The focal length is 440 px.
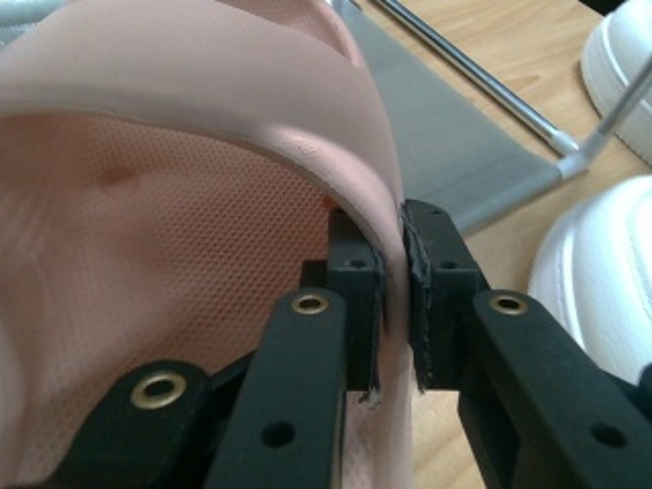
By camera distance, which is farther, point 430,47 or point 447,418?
point 430,47

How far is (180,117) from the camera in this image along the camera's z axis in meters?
0.076

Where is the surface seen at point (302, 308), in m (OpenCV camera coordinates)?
(-0.004, 0.011, 0.074)

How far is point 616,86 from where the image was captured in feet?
0.919

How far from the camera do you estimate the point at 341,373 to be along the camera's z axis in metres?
0.060

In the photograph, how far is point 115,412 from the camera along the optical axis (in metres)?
0.056

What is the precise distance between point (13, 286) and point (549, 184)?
0.790 ft

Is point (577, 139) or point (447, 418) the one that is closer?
point (447, 418)

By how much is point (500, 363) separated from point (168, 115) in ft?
0.216

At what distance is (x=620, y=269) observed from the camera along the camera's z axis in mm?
152

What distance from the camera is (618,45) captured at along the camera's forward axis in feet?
0.927

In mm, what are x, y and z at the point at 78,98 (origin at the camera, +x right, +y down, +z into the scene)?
(-41, -24, 75)

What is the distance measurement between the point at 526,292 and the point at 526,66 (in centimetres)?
20.8

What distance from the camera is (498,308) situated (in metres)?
0.071

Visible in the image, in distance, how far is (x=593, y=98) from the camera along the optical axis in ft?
0.986

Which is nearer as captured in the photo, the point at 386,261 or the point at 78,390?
the point at 386,261

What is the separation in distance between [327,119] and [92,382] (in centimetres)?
8.7
